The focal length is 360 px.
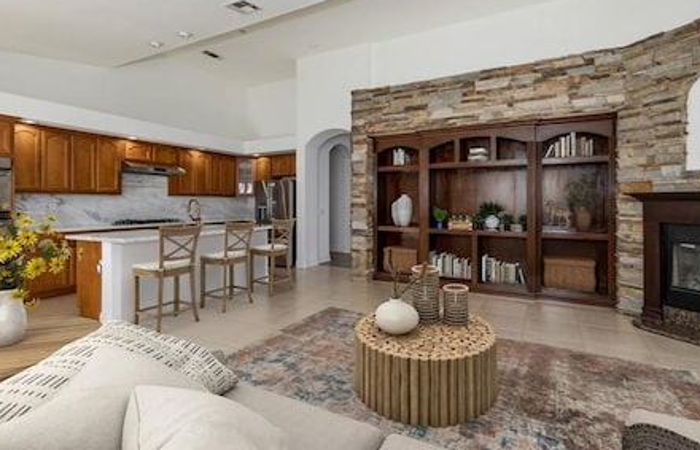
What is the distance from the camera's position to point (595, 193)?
4.03 metres

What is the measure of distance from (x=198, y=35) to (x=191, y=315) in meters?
3.20

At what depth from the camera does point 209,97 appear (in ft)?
25.0

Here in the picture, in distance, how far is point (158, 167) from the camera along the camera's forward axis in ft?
20.8

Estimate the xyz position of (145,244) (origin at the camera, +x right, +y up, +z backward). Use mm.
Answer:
(-2104, -175, -4114)

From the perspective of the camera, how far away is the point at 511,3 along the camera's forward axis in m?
4.04

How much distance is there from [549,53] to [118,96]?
21.6ft

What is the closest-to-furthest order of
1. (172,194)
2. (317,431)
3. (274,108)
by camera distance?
(317,431), (172,194), (274,108)

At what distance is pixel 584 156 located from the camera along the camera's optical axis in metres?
3.87

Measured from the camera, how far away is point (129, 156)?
6.02 meters

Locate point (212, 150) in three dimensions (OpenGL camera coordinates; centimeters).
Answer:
(-252, 145, -710)

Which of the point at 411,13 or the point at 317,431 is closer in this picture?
the point at 317,431

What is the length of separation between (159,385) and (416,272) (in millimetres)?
1599

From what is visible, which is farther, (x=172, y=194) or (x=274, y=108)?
(x=274, y=108)

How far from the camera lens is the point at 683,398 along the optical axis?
203 cm

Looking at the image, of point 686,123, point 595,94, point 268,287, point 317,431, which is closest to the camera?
point 317,431

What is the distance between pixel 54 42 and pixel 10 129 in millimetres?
1181

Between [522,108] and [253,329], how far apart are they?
3.93m

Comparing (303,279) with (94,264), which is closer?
(94,264)

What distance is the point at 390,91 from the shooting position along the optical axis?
522 cm

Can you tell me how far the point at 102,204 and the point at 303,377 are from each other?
5.04m

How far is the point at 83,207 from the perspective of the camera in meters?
5.78

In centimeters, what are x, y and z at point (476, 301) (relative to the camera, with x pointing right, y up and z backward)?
(157, -91, -427)
